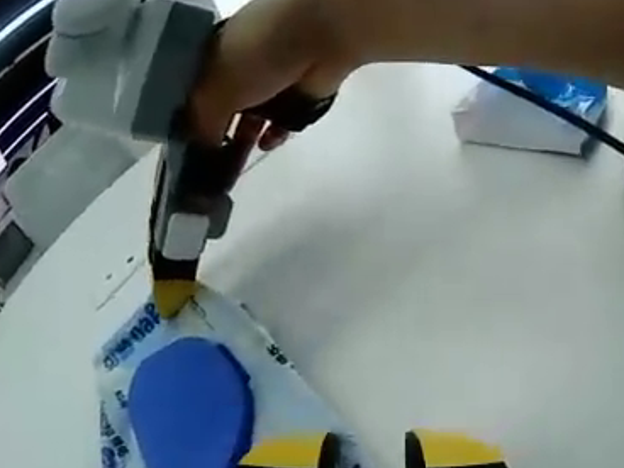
nearer to lens (the point at (202, 406) / the point at (178, 245)): point at (202, 406)
more remote of the point at (224, 358) and the point at (214, 270): point at (214, 270)
which farther the point at (399, 105) vs the point at (502, 419): point at (399, 105)
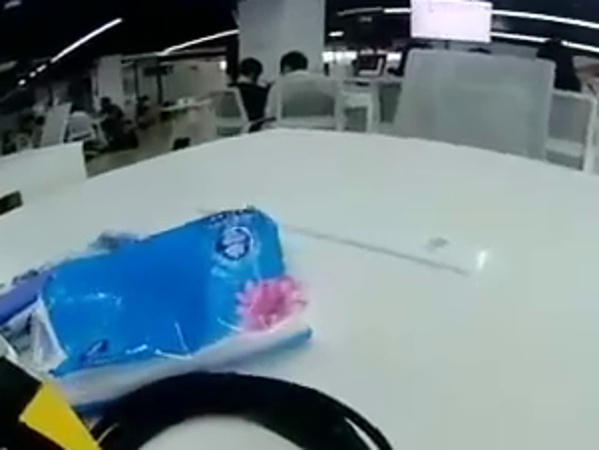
nearer to lens (the point at (297, 433) / the point at (482, 66)): point at (297, 433)
more remote of the point at (269, 182) and the point at (590, 18): point at (590, 18)
which farther the point at (387, 154) vs the point at (223, 150): point at (223, 150)
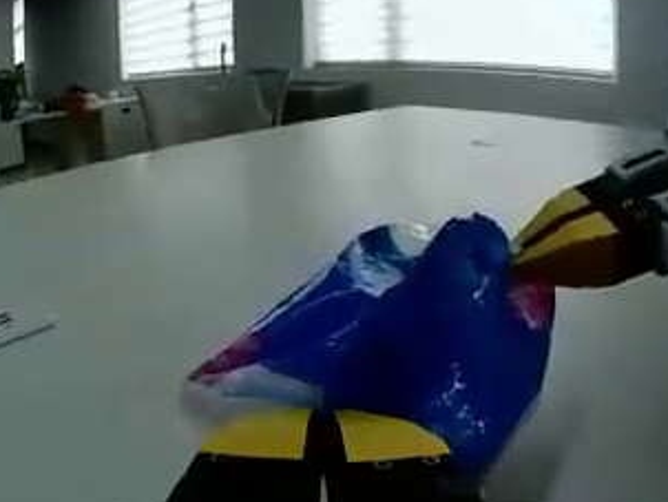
nearer to lens (the point at (89, 381) / the point at (627, 312)): point at (89, 381)
more remote of the point at (631, 120) and the point at (478, 164): point at (631, 120)
which farther the point at (74, 312) vs the point at (151, 377): point at (74, 312)
